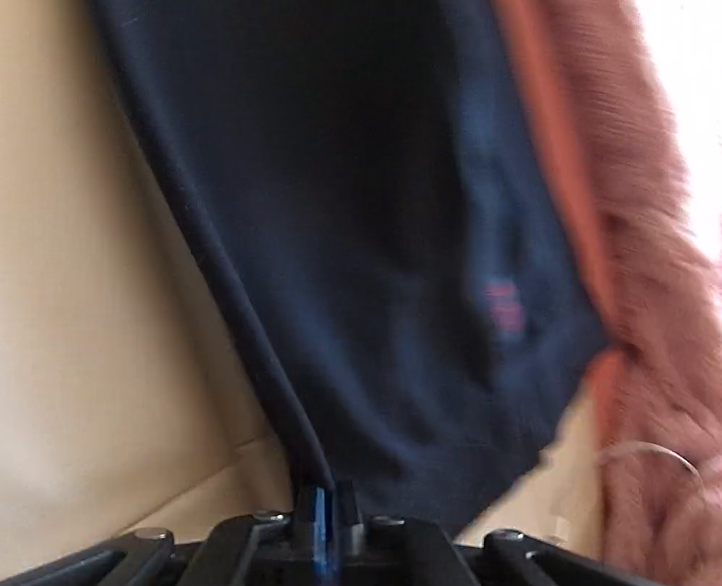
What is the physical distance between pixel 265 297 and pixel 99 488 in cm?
8.4

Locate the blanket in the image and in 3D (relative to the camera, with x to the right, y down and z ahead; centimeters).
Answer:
(691, 341), at (31.6, 3.6, 44.6)

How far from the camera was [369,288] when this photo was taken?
0.724ft

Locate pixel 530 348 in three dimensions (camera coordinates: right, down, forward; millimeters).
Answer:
(105, 32, 321)

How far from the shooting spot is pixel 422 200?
9.36 inches

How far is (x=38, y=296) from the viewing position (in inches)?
5.22

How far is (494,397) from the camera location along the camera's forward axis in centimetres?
28.3

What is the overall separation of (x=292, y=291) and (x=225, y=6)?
0.383 ft

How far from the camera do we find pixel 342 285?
8.32 inches

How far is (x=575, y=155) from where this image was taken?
0.464 metres

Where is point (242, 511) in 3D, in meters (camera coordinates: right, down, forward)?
(-0.041, 0.075, 0.173)

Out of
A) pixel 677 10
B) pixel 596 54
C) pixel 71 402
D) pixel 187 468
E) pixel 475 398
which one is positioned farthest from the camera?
pixel 677 10

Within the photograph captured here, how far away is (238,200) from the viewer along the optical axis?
0.182 meters

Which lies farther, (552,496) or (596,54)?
(596,54)

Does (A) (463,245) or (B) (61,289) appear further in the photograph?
(A) (463,245)

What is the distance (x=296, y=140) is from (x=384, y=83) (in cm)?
5.5

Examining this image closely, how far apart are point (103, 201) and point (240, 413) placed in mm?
84

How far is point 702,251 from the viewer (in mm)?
456
